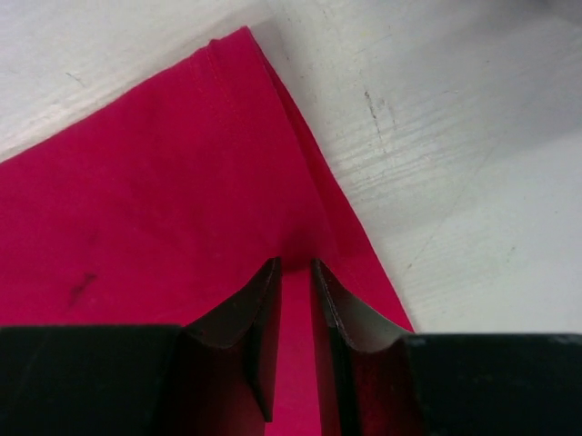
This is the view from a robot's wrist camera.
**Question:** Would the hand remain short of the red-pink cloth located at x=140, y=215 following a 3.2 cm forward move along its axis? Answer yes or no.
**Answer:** No.

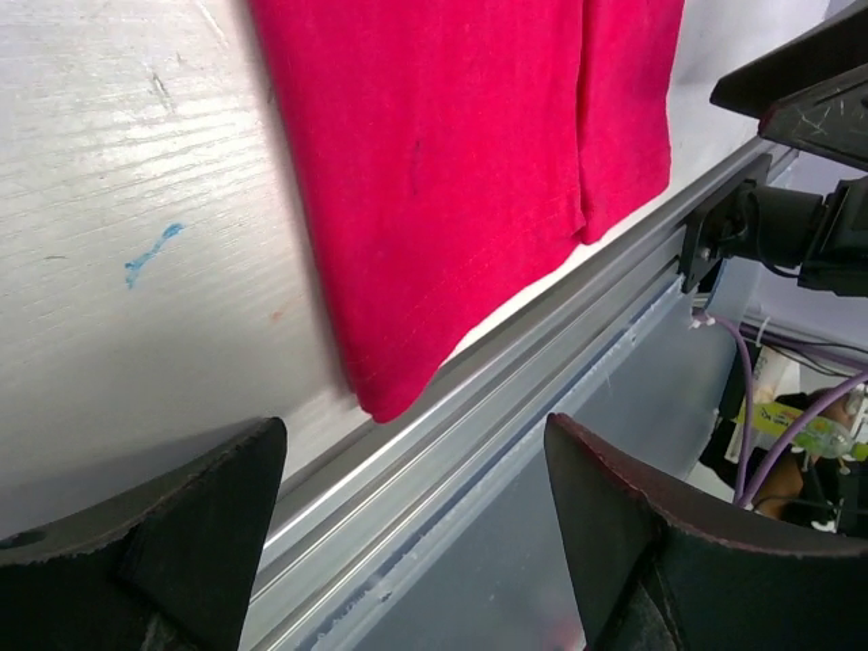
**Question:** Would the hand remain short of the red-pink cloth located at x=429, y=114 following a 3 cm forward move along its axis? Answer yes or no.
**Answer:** Yes.

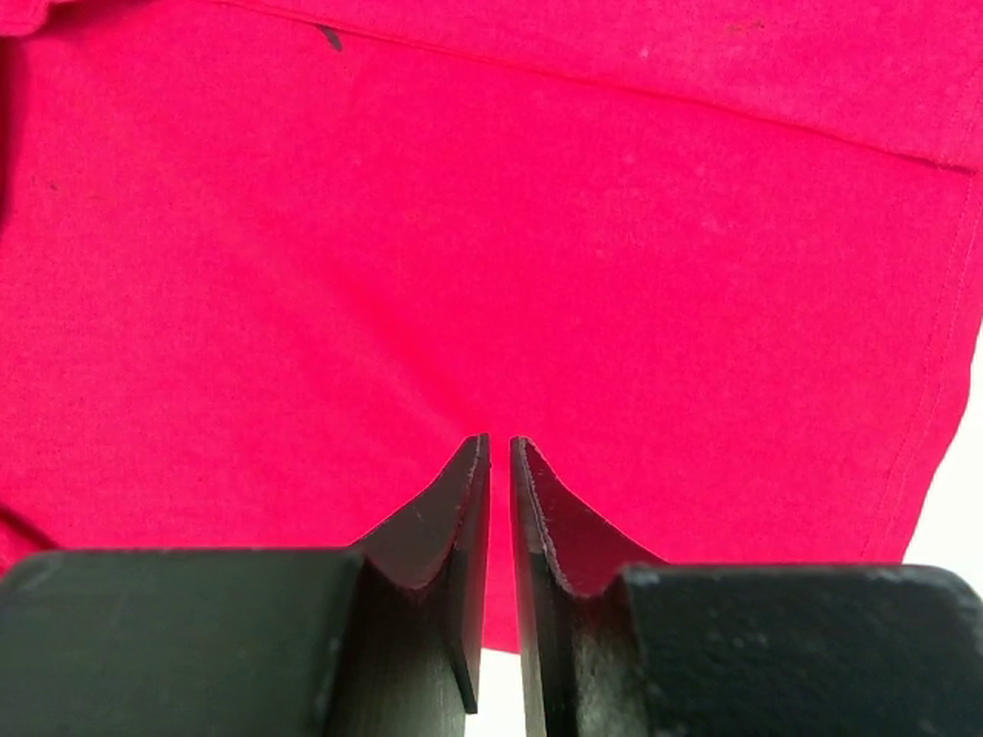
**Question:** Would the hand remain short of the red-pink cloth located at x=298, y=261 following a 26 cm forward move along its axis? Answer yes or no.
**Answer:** No.

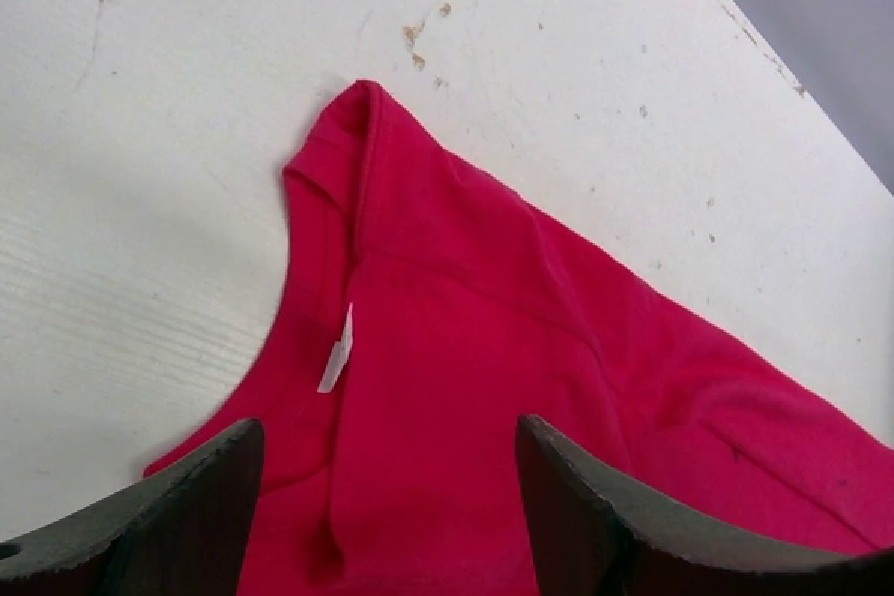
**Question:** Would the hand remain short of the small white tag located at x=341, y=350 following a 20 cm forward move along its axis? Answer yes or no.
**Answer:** No.

